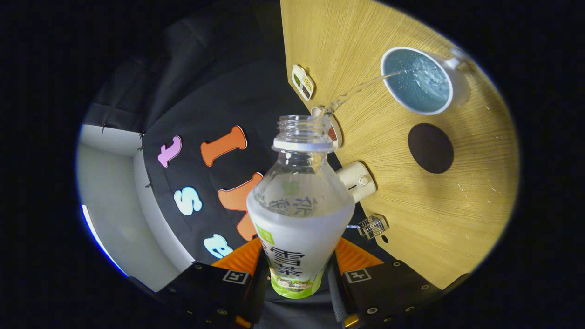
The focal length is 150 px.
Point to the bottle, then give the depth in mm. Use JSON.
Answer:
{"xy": [301, 216], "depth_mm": 65}

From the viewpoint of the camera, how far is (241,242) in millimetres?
755

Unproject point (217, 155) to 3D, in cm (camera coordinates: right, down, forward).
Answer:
(-43.7, -6.3, 81.9)

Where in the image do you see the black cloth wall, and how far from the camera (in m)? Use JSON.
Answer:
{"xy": [219, 85], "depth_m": 0.864}

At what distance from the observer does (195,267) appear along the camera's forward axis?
0.192 ft

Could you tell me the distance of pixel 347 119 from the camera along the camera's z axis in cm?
41.8

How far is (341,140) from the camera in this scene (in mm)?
523

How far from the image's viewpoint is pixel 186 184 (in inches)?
32.48

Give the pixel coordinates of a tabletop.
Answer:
(424, 227)

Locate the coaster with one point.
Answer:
(431,148)

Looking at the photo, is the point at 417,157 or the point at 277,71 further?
the point at 277,71

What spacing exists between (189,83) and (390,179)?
135.0cm

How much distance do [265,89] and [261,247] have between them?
0.96 m

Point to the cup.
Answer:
[417, 81]

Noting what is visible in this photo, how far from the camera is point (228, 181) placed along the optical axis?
795mm

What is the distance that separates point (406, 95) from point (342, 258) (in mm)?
174

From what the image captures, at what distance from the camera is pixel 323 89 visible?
1.478ft

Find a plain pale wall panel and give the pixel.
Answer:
(112, 193)

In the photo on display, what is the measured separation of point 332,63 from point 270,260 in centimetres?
44.8

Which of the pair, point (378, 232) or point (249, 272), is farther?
point (378, 232)

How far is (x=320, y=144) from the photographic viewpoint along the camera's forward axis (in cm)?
7.3

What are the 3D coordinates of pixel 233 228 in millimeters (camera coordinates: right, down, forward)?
(-345, 418, 766)

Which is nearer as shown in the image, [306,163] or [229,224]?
[306,163]
